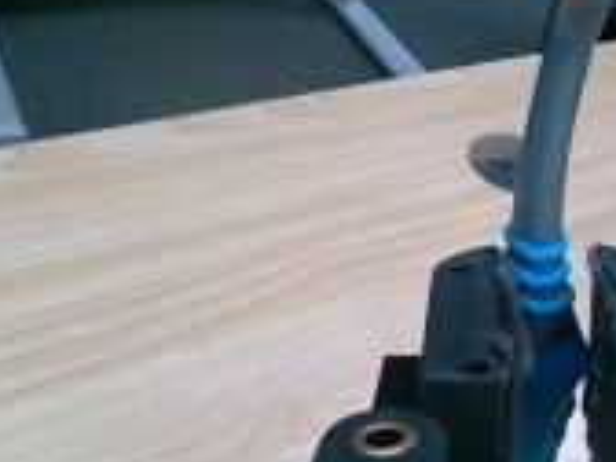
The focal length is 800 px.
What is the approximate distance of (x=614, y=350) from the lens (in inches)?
3.32

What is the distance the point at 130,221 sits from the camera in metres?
0.342

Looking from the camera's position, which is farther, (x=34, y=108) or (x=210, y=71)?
(x=210, y=71)

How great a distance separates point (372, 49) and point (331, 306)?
1.405 meters

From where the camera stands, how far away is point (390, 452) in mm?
68

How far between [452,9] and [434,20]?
86mm

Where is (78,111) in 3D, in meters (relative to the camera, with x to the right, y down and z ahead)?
(-0.368, -0.195, 1.421)

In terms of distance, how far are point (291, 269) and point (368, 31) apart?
56.31 inches

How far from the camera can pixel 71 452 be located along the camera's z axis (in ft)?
0.867

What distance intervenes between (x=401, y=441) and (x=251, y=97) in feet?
4.813

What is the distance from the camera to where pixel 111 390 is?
0.282 metres

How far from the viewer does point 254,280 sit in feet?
1.064

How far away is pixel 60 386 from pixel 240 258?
85 mm

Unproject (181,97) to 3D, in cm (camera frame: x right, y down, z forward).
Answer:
(-21.3, -23.4, 148.3)

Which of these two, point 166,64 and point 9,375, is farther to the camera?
point 166,64

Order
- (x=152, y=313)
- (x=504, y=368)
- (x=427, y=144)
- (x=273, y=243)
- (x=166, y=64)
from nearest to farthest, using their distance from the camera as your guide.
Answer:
(x=504, y=368) < (x=152, y=313) < (x=273, y=243) < (x=427, y=144) < (x=166, y=64)

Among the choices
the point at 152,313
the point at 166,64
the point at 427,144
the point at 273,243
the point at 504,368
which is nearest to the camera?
the point at 504,368

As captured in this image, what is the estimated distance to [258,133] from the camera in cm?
39.2

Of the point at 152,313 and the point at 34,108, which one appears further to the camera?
the point at 34,108

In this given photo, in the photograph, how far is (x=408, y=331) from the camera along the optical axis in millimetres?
311

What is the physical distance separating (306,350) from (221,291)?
4.2 centimetres

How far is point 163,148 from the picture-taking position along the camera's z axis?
0.377 meters

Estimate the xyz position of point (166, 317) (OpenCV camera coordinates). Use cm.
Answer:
(-5.0, 3.2, 30.8)
